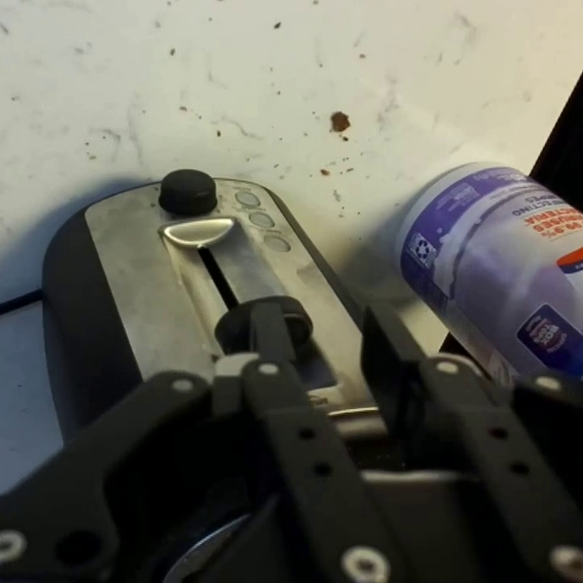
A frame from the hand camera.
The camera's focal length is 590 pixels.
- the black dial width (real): 2.8 cm
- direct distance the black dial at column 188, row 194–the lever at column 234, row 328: 8.6 cm
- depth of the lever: 22.8 cm
